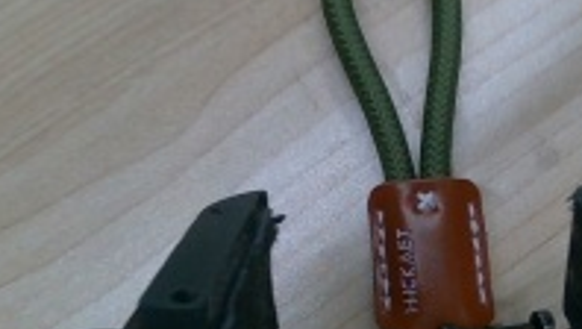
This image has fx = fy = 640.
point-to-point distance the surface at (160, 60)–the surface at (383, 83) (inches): 2
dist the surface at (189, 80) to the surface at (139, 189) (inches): 1
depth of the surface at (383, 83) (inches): 6
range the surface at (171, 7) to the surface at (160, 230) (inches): 2
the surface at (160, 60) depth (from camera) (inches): 6
